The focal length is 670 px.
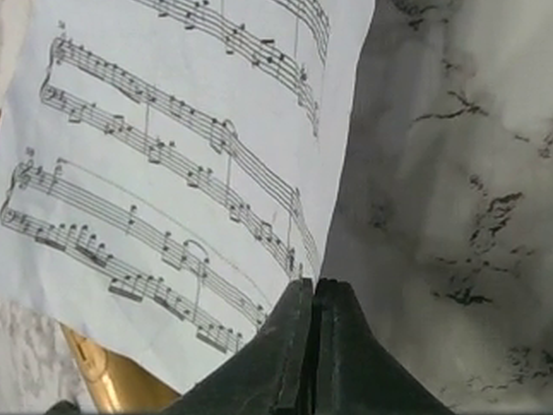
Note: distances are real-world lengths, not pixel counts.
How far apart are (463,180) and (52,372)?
458 millimetres

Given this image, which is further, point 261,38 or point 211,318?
point 211,318

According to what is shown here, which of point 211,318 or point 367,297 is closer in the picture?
point 367,297

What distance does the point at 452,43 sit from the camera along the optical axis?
127mm

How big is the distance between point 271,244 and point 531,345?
0.086 m

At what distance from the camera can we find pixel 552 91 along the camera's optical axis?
4.36 inches

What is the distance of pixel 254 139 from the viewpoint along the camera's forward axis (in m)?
0.191

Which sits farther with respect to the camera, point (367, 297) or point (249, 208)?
point (249, 208)

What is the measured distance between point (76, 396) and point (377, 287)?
0.365 meters

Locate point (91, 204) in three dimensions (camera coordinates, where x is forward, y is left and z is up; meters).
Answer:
(0.263, 0.069, 0.001)

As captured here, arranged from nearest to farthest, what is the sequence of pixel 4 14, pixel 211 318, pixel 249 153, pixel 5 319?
pixel 249 153 < pixel 211 318 < pixel 4 14 < pixel 5 319

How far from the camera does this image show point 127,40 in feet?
0.758

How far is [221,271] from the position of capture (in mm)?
218

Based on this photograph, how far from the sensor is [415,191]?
14.5 centimetres

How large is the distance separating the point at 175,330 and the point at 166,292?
14mm

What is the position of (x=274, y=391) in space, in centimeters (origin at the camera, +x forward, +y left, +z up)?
(8.5, 0.0, -2.3)

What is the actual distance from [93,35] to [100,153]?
42 mm

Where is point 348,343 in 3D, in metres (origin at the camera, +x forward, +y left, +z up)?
(0.102, -0.011, -0.021)

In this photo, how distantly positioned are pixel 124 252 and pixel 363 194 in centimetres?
12.4

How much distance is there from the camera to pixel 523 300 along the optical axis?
12.6 centimetres

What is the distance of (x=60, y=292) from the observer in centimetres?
28.2

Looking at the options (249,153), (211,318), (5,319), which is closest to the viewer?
(249,153)

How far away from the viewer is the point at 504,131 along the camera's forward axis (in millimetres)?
121
